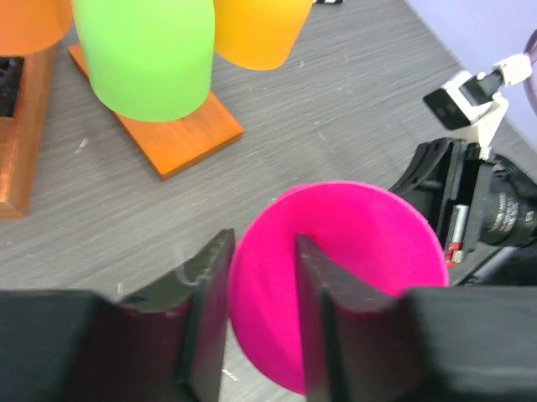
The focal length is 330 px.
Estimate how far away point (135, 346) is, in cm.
4.9
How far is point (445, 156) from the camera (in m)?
0.258
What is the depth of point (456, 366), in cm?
3.1
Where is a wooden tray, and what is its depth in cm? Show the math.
Position in the image: (174, 146)
Endpoints: (139, 147), (219, 102)
Size in the image = sqrt((219 - 139)**2 + (147 - 102)**2) = 92 px
Real size ~ 11.7 cm
Distance from the camera = focal length * real size / size in the image = 330 * 11.7 / 92 = 42.0 cm
